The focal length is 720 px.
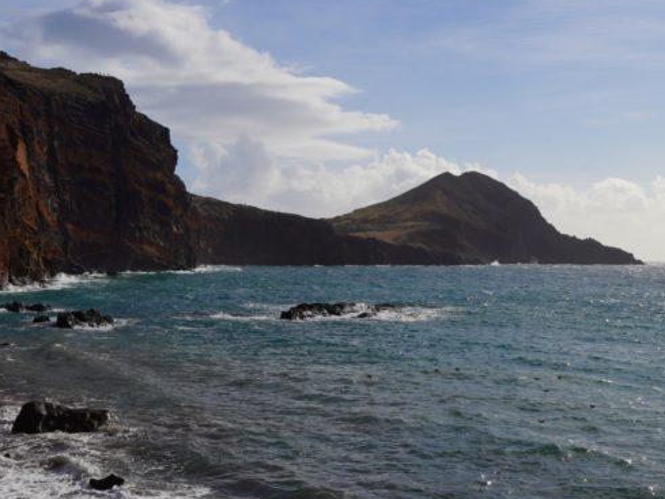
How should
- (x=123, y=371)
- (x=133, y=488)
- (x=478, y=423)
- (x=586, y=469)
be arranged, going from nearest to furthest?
(x=133, y=488), (x=586, y=469), (x=478, y=423), (x=123, y=371)

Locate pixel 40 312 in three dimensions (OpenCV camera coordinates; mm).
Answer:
(-22861, 4906, 54162)

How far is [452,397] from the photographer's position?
26920 mm

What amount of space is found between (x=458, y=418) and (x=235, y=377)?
34.1 ft

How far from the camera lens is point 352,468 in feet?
57.0

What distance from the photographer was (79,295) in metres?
74.7

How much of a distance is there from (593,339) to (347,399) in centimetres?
2784

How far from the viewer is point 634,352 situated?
42.2 m

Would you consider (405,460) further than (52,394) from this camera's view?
No

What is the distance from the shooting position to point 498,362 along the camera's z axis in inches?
1433

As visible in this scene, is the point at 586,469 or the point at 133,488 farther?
the point at 586,469

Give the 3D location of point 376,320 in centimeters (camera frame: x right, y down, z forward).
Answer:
(347, 601, 6025)

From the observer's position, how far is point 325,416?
2292 cm

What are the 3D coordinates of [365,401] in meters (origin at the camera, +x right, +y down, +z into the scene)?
(1.12, 5.47, 25.54)

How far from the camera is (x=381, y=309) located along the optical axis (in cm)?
7040

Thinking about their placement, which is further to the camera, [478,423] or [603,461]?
[478,423]

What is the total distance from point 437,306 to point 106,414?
57.3m

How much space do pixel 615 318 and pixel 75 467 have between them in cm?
5700

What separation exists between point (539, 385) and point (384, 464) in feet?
46.5

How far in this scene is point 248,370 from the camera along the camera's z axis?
31.8 m

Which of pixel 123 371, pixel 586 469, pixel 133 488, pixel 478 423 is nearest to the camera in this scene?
pixel 133 488

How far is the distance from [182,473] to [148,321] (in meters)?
37.7

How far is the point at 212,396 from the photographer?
84.6 feet
